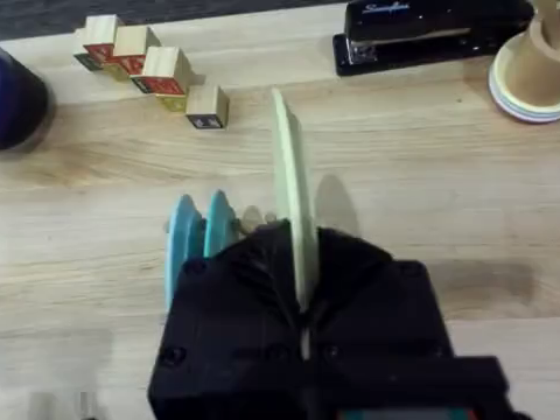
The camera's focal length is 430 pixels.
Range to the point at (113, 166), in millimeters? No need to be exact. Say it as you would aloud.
four hundred twenty-one millimetres

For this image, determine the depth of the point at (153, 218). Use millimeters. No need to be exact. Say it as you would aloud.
four hundred millimetres

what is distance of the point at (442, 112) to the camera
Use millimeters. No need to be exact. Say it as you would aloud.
three hundred eighty-three millimetres

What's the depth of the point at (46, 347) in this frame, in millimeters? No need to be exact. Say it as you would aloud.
three hundred eighty-three millimetres

